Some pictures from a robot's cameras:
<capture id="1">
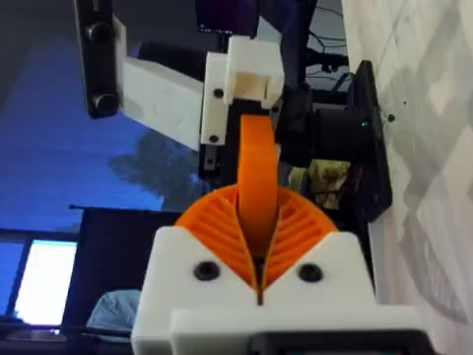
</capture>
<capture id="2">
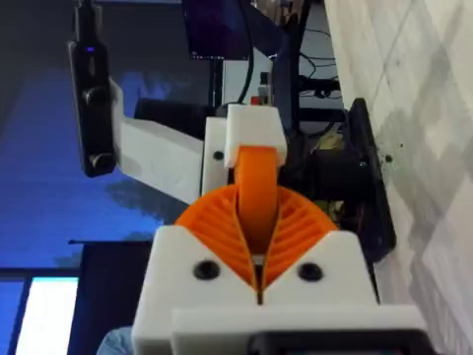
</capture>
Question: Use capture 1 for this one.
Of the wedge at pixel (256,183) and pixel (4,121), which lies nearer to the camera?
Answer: the wedge at pixel (256,183)

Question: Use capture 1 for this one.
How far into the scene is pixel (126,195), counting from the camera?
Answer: 2.49 meters

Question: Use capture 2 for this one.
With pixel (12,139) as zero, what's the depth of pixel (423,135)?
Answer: -2.36 meters

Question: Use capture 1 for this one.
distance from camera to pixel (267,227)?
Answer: 0.17 meters

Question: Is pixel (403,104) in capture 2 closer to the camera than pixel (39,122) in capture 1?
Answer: yes

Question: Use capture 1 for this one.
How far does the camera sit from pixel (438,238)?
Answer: 0.28 meters

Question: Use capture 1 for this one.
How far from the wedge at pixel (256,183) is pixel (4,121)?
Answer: 2.98 meters

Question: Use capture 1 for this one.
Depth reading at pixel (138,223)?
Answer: 1.98 meters

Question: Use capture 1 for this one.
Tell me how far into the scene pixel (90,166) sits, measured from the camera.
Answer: 2.55 meters

